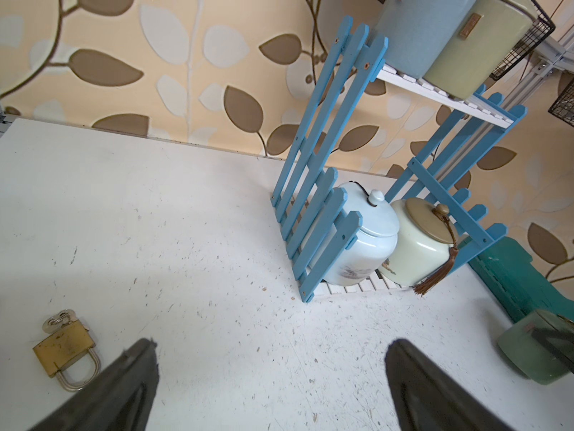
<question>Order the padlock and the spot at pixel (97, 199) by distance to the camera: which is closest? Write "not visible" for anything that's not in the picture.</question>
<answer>padlock</answer>
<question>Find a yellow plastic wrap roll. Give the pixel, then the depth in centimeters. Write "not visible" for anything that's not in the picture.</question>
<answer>not visible</answer>
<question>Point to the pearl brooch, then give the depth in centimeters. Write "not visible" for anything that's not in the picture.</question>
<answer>not visible</answer>
